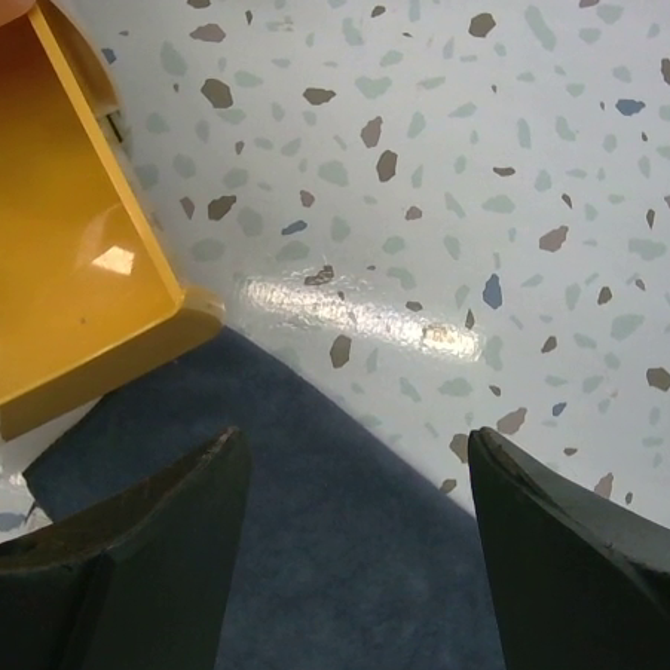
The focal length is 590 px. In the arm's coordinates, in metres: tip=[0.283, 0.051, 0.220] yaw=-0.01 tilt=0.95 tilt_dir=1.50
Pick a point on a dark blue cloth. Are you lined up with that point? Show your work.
Dark blue cloth: at (358, 612)
Spot straight below the gripper: (333, 420)
Offset right in the picture ≈ 0.015 m
Offset up in the picture ≈ -0.114 m
Picture right, in the arm's axes = (cos(yaw), sin(yaw)) = (cos(-0.01), sin(-0.01)) = (1.000, -0.010)
Picture up, in the arm's axes = (-sin(yaw), cos(yaw)) = (0.010, 1.000)
Move = offset right * picture right + offset up * picture up = 0.015 * (1.000, -0.010) + (-0.114) * (0.010, 1.000) = (0.014, -0.114) m
Goal = tip + move = (0.283, 0.051) + (0.014, -0.114) = (0.297, -0.063) m
Distance to move = sqrt(0.014^2 + (-0.114)^2) = 0.115 m
Lined up (within 0.02 m)? 0.115 >= 0.02, so no
